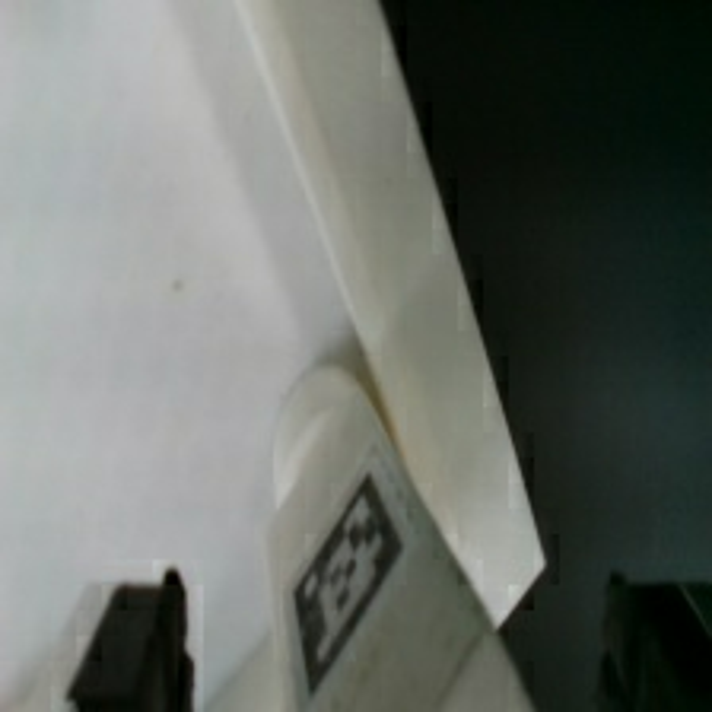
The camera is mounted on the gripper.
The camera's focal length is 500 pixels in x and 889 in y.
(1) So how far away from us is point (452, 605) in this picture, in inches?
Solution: 2.7 in or so.
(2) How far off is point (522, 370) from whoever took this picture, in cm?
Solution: 16.8 cm from the camera.
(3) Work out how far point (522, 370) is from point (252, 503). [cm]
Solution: About 9.1 cm.
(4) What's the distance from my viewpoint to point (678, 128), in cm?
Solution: Roughly 16.8 cm from the viewpoint.
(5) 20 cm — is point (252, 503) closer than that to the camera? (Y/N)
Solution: Y
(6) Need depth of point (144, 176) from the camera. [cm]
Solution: It's about 13.3 cm away.
